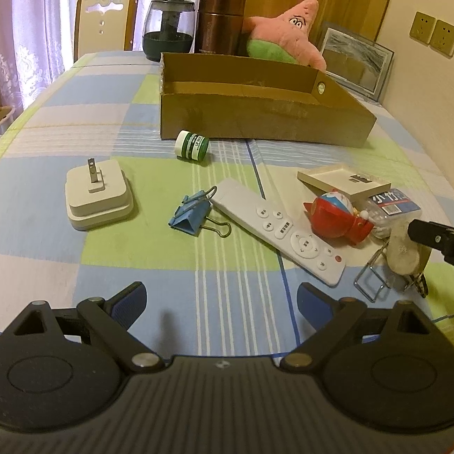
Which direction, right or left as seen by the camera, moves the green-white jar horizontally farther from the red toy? left
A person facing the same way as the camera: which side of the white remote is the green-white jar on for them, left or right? left
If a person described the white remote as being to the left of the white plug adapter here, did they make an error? yes
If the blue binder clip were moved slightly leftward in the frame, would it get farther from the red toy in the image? yes
